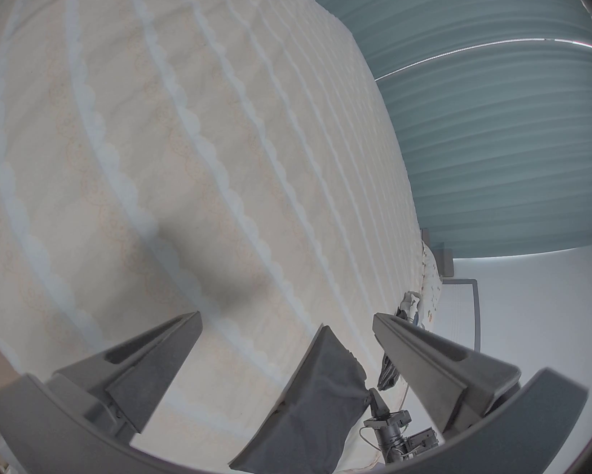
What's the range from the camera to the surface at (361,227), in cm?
Its depth is about 38.1 cm.
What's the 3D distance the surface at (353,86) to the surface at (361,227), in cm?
My estimate is 46.0 cm.
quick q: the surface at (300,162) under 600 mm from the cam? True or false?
true
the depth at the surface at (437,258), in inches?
Roughly 59.2 in from the viewpoint.
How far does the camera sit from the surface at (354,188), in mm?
368 mm from the camera.
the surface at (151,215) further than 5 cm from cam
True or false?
true
